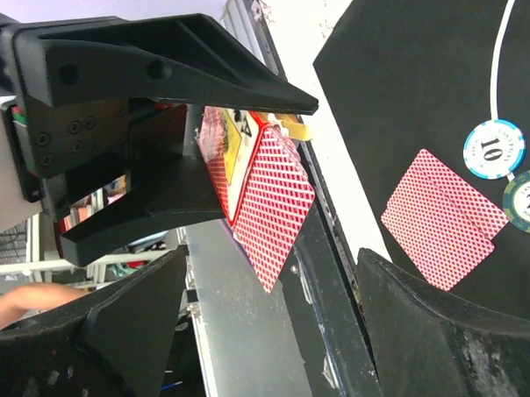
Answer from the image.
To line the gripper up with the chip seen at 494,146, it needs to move 15.0 cm to the right.
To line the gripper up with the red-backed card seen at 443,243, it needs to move 13.2 cm to the right.
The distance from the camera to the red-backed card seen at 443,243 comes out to 26.9 cm.
